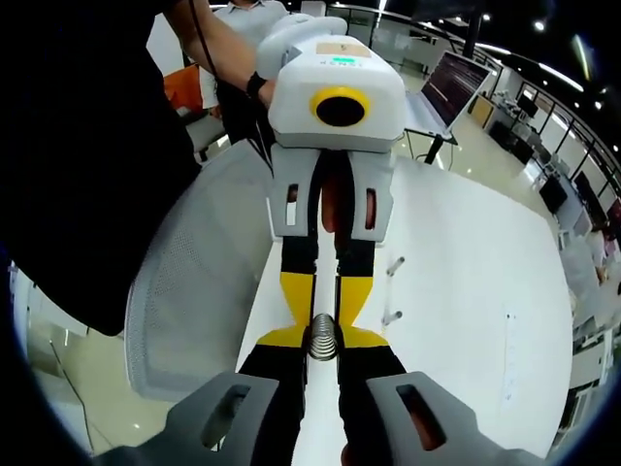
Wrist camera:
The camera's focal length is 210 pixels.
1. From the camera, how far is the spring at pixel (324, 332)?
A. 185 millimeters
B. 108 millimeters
B.
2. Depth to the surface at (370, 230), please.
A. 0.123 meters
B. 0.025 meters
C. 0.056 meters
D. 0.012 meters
A.
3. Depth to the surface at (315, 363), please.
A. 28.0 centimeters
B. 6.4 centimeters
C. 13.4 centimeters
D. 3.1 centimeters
A.
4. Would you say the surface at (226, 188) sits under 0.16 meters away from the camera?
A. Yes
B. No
B.
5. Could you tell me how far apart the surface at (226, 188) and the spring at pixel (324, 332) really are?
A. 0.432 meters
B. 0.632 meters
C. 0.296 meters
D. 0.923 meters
C.
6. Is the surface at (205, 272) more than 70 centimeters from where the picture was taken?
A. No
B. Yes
A.
